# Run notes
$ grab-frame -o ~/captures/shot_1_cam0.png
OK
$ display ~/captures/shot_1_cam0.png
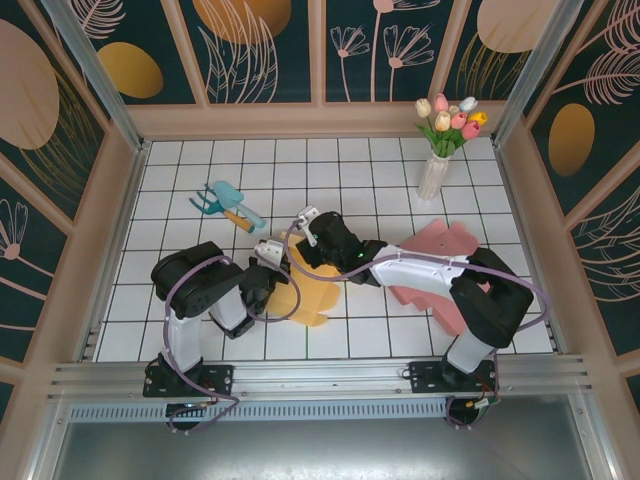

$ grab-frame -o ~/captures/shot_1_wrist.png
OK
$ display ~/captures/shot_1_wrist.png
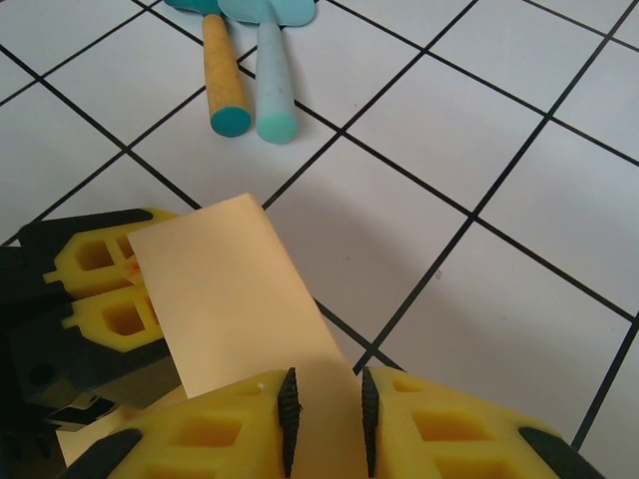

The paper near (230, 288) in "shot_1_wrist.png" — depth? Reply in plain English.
The depth is 0.110 m.
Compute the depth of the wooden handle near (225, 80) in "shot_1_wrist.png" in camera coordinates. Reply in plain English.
That's 0.250 m.
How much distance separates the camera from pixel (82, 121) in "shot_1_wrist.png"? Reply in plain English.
I'd estimate 0.266 m.
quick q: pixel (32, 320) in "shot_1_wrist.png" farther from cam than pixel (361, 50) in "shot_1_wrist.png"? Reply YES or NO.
NO.
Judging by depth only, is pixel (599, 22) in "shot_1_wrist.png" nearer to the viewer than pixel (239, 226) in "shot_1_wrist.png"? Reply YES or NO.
NO.
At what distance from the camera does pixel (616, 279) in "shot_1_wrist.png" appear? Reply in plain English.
It's roughly 0.216 m from the lens.
